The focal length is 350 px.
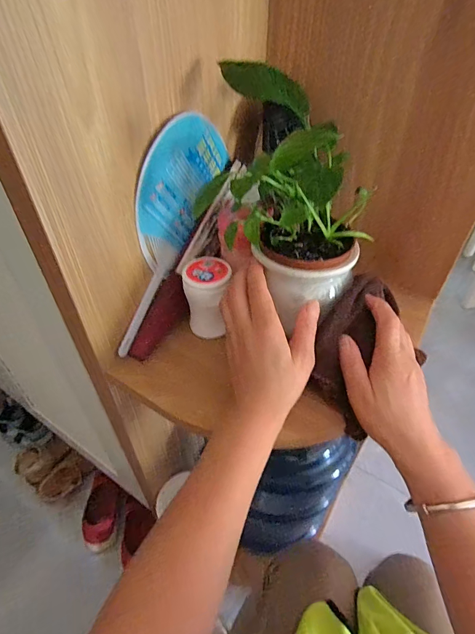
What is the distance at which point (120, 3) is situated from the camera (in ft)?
0.82

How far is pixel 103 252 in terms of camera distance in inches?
12.49

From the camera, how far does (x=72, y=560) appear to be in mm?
913

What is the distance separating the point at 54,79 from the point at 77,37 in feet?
0.11

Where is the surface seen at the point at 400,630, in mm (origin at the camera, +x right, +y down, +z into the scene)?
(172, 330, 366)

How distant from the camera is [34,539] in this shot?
837 millimetres

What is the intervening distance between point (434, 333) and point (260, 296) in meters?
1.15

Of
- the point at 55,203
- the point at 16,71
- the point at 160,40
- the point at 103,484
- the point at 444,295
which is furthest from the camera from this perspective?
the point at 444,295

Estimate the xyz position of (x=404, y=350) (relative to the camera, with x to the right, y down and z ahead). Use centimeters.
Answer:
(15.8, 3.2, 32.8)

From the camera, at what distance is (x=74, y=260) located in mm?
293

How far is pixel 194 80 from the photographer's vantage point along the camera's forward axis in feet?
1.11

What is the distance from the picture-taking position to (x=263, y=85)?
31.3 centimetres

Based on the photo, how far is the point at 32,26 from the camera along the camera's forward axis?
0.696 feet

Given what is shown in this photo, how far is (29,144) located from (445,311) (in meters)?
1.50

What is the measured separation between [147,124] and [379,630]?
0.56 meters

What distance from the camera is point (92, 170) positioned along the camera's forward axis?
27.8cm

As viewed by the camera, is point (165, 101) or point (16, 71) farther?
point (165, 101)

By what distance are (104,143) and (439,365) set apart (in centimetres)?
122.0

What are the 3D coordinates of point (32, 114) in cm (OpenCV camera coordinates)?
(-13.5, -13.3, 22.8)

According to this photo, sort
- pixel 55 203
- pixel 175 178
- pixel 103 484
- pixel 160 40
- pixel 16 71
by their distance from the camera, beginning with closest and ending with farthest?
pixel 16 71
pixel 55 203
pixel 160 40
pixel 175 178
pixel 103 484

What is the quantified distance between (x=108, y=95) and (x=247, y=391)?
26.3 cm

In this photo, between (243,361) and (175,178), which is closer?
(243,361)
